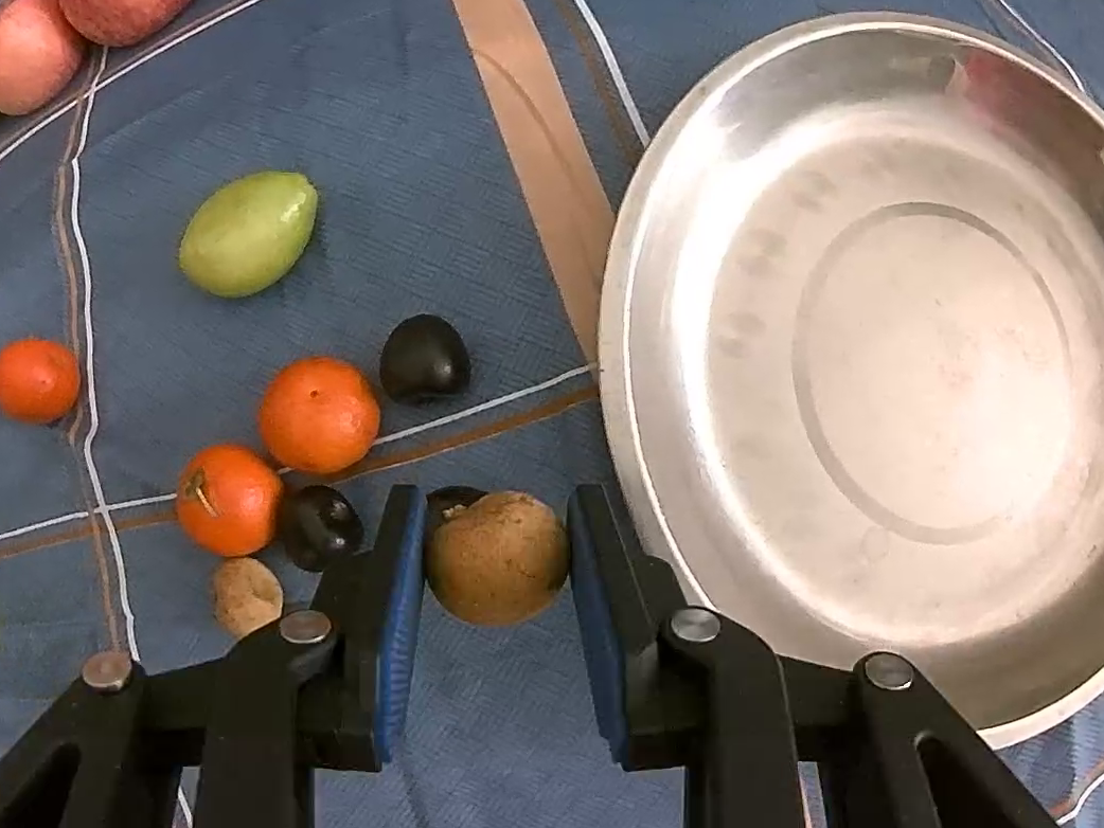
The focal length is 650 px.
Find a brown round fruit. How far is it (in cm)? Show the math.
Pixel: (495, 554)
Opposite edges: (434, 592), (563, 530)
Size in the image = √((563 − 434)² + (592 − 530)²) = 143 px
True size ≈ 2.5 cm
Depth = focal length × true size ÷ size in the image = 650 × 2.5 ÷ 143 = 11.4 cm
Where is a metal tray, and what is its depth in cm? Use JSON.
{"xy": [913, 362], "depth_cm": 17.6}
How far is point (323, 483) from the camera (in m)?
0.203
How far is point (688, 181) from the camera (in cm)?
18.1
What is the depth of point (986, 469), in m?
0.161
